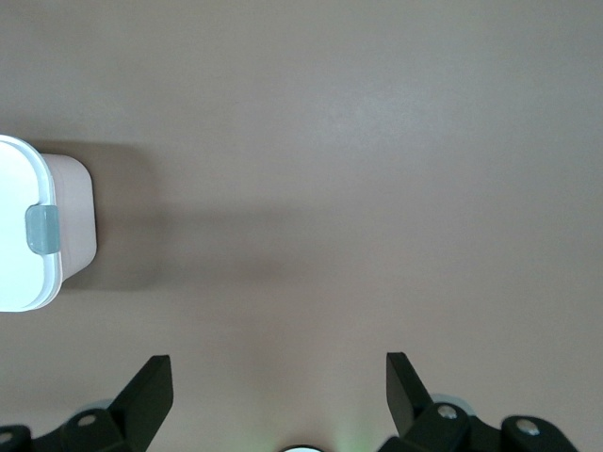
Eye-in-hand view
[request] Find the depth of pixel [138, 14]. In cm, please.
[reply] approx. 56.4 centimeters
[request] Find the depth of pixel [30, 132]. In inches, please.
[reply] approx. 23.9 inches
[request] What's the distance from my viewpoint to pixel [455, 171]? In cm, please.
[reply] approx. 59.2 centimeters
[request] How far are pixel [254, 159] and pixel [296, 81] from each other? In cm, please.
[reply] approx. 14.0 centimeters
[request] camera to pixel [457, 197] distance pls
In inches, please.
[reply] approx. 23.6 inches
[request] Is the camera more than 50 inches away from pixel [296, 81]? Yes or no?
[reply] no
